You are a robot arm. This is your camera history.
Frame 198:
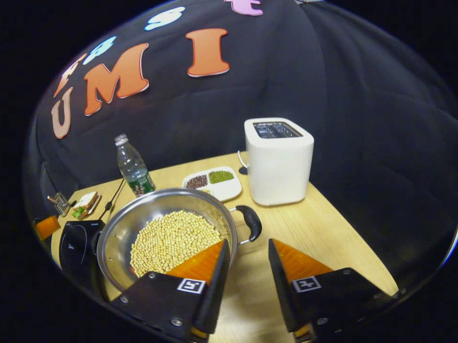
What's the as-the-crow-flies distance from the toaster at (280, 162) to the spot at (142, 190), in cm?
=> 29.2
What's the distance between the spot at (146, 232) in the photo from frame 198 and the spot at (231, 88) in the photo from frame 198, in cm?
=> 56.7
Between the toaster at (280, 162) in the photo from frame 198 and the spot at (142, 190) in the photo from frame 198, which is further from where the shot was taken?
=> spot at (142, 190) in the photo from frame 198
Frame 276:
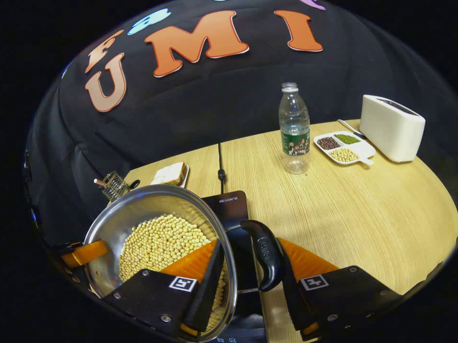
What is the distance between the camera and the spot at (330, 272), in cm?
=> 5.6
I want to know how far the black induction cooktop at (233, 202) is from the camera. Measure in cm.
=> 23.9
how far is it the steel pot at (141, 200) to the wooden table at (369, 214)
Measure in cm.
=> 40.0
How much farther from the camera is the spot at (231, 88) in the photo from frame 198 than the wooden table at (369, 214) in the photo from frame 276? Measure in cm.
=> 32.4
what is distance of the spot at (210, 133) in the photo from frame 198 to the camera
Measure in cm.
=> 57.6
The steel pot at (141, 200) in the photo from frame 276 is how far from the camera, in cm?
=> 22.8
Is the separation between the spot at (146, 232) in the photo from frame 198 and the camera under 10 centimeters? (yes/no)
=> No.
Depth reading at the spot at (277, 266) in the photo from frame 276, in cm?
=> 8.7
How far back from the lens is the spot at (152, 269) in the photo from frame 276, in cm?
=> 16.1
